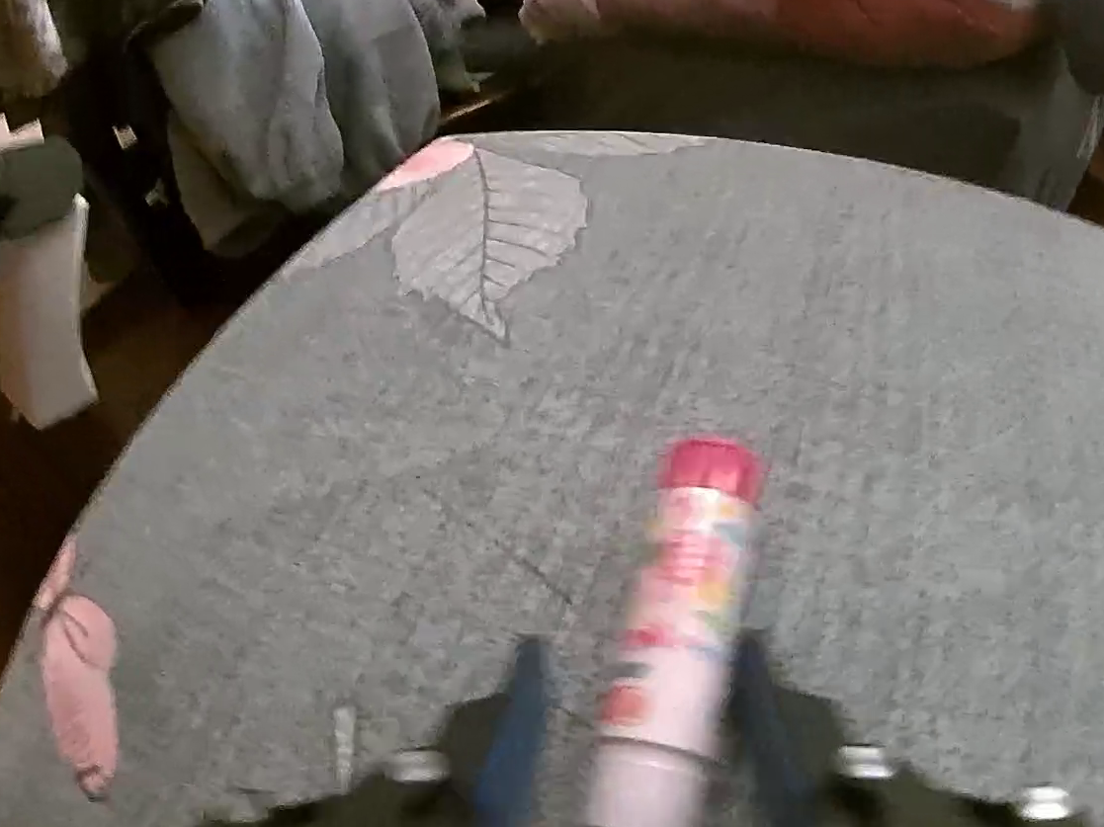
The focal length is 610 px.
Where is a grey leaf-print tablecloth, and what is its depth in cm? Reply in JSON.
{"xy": [988, 433], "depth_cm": 15.9}
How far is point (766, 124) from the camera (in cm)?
47.7
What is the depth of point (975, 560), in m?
0.136
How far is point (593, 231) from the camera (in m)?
0.234
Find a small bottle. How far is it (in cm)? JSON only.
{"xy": [687, 630], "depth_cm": 11.0}
